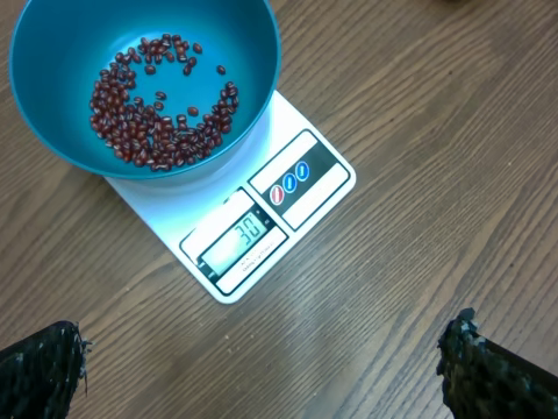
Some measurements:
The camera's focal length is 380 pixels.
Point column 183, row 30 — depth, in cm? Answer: Its depth is about 30 cm.
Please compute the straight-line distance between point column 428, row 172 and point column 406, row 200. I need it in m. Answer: About 0.03 m apart.
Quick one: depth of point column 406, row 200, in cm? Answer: 33 cm from the camera.
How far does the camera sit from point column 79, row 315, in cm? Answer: Close to 29 cm.
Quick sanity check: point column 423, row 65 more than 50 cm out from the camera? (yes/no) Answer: no
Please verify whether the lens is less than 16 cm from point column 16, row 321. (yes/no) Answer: no
